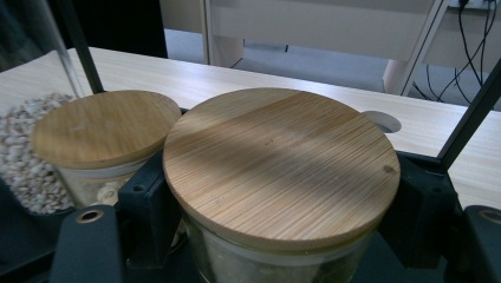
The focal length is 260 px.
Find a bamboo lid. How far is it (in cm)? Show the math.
Pixel: (280, 160)
Edge pixels: (164, 169), (398, 169)
Span in pixels = 398 − 164 = 234 px
Physical span ≈ 7.0 cm
Depth = focal length × physical span / span in pixels = 260 × 7.0 / 234 = 7.8 cm
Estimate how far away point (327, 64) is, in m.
2.25
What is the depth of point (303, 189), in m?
0.07
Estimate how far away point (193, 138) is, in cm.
8.7
